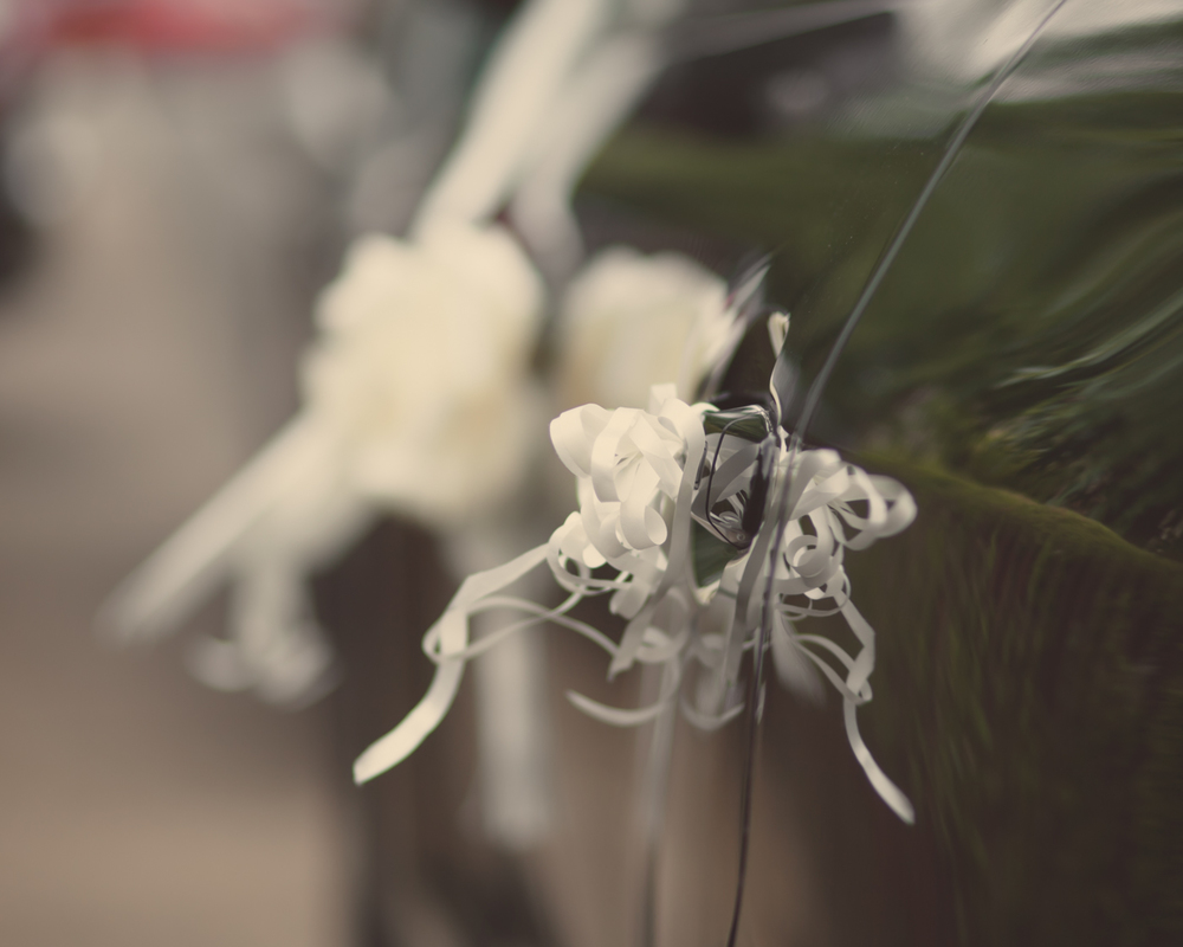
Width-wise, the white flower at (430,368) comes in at 8.6 centimetres.
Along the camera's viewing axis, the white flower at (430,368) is 47.9 centimetres out.
